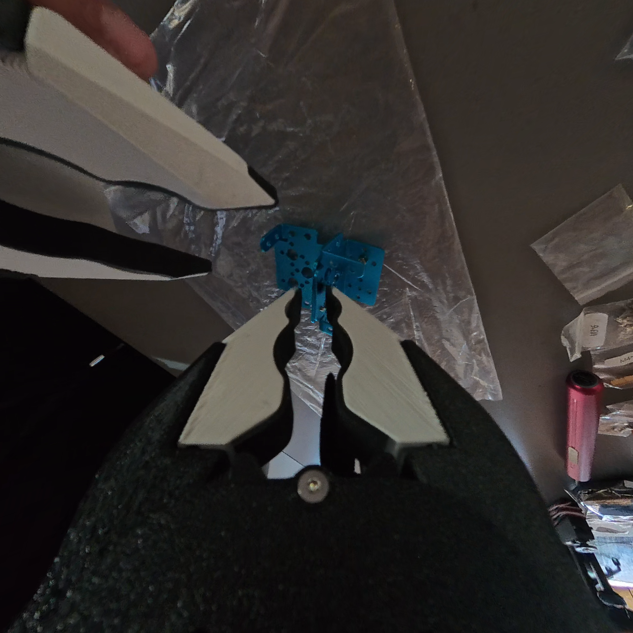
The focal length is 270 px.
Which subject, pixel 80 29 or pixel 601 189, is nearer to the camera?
pixel 80 29

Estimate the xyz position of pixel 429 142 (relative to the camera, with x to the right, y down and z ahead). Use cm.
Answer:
(5.3, -8.1, 12.4)

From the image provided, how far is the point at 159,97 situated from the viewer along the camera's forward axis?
0.066m

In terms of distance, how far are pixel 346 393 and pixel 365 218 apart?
0.362 ft

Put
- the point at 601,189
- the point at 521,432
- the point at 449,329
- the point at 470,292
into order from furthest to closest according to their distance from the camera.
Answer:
1. the point at 521,432
2. the point at 449,329
3. the point at 470,292
4. the point at 601,189

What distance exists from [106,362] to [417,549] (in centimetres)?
29.0

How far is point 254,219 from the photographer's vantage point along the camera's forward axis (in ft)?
0.527

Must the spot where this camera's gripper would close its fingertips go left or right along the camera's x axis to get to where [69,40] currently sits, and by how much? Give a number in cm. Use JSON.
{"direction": "left", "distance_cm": 4.7}

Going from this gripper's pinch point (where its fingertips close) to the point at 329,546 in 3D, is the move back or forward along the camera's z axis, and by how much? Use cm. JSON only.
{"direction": "back", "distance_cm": 10.8}

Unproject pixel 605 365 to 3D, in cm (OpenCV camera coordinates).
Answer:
(20.8, 3.5, 19.1)

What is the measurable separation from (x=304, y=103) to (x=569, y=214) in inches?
5.61

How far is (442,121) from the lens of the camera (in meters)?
0.119

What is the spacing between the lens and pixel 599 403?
0.199m

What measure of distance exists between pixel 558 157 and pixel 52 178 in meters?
0.215

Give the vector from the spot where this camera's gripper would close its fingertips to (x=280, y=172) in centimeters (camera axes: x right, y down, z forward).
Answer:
(-1.9, -6.1, -1.1)

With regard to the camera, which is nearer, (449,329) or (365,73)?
(365,73)

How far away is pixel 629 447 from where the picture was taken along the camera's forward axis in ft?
0.831

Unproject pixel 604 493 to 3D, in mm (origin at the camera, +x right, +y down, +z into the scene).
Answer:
(315, 193, 290)

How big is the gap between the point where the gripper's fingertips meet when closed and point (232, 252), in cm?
6.6

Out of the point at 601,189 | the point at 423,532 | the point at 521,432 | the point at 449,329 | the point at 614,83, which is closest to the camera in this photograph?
the point at 423,532

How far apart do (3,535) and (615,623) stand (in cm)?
247.9

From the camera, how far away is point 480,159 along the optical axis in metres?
0.126

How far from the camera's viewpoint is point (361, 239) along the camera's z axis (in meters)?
0.159

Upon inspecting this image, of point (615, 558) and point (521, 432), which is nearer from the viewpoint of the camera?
point (521, 432)

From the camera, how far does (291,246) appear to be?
0.525 feet

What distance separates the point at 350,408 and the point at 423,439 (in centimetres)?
1.9

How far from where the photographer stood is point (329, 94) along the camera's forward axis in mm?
118
